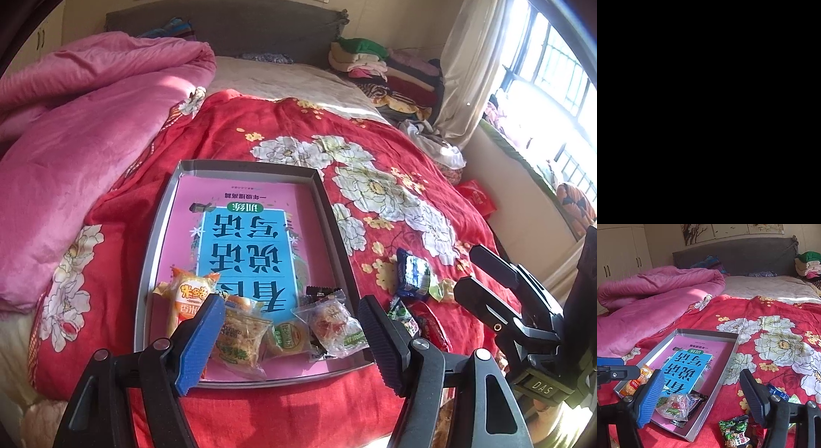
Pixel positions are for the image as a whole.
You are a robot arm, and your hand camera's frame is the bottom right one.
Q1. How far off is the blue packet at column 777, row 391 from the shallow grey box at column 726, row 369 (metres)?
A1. 0.123

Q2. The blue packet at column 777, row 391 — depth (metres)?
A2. 0.208

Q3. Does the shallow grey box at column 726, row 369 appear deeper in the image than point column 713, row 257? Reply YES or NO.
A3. NO

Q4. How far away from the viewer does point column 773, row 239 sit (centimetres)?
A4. 147.5

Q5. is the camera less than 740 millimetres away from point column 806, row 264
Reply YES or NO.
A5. NO

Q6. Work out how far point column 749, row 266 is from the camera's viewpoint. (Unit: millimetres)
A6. 1775

